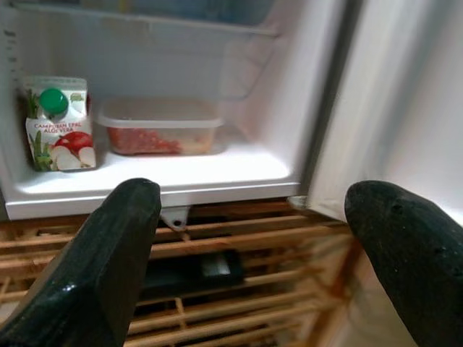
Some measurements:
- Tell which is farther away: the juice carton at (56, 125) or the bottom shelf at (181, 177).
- The bottom shelf.
